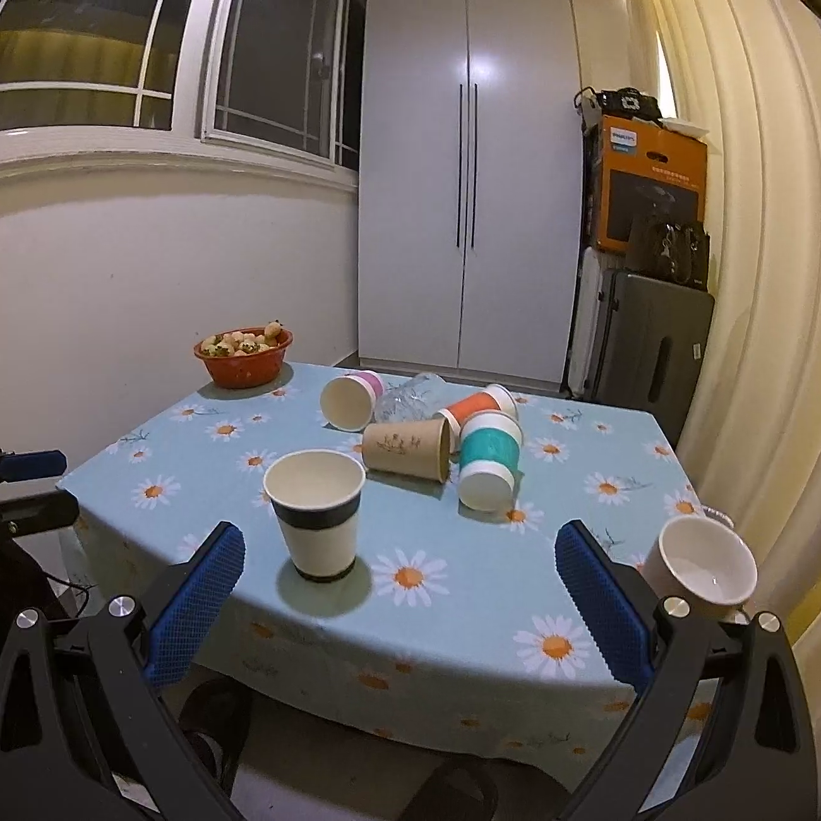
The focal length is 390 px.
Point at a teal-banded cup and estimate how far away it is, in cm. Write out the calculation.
Position in the image: (491, 437)
Edges: (460, 458), (518, 462)
Apparent size = sqrt((518 - 460)**2 + (462 - 458)**2) = 58 px
Physical size ~ 5.9 cm
Depth = focal length * physical size / apparent size = 390 * 5.9 / 58 = 39.7 cm
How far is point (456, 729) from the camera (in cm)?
27.9
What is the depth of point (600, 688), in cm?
19.9
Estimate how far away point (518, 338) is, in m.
1.691
